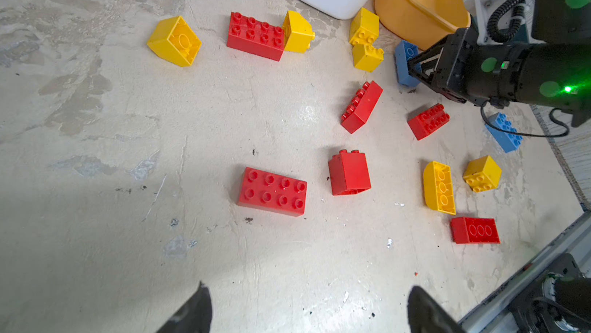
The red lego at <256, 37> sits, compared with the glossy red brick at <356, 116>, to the left in the photo.
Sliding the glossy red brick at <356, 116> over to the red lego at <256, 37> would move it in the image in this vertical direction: up.
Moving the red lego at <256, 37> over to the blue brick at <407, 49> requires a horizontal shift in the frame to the right.
